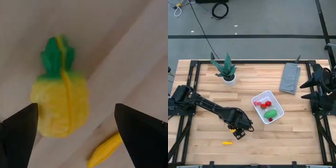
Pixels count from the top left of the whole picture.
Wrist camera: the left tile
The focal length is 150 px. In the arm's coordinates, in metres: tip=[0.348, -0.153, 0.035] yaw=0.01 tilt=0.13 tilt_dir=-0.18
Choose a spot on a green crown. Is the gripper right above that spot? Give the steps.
Green crown: at (52, 59)
Where the gripper would land: (75, 109)
Gap right in the picture ≈ -0.016 m
Gap up in the picture ≈ 0.034 m
Picture right, in the arm's axes = (cos(yaw), sin(yaw)) = (cos(0.01), sin(0.01)) = (1.000, 0.010)
Picture up, in the arm's axes = (-sin(yaw), cos(yaw)) = (-0.010, 1.000)
Move = gap right * picture right + gap up * picture up = -0.016 * (1.000, 0.010) + 0.034 * (-0.010, 1.000) = (-0.016, 0.034) m
New position = tip + move = (0.348, -0.153) + (-0.016, 0.034) = (0.332, -0.119) m
Distance to move = sqrt((-0.016)^2 + 0.034^2) = 0.038 m
Lined up (within 0.02 m)? 0.038 >= 0.02, so no
